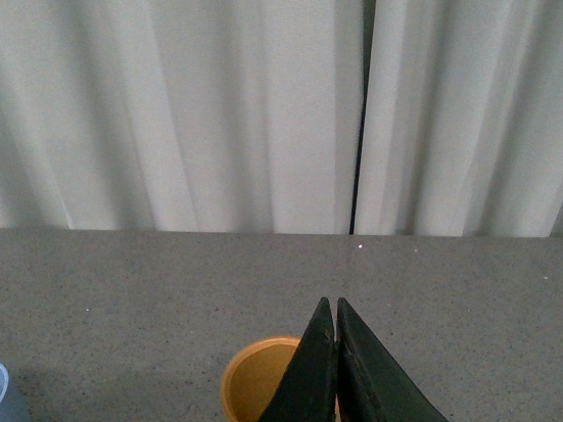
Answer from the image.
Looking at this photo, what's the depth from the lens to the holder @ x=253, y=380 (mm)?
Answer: approx. 296 mm
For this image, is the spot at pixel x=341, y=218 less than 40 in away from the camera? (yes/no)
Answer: yes
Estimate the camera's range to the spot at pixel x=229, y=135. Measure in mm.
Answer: approx. 588 mm
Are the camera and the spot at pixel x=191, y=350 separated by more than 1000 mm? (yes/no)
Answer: no
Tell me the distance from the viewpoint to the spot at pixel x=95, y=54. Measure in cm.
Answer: approx. 55.9 cm
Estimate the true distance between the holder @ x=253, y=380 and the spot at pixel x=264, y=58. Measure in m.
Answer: approx. 0.395 m
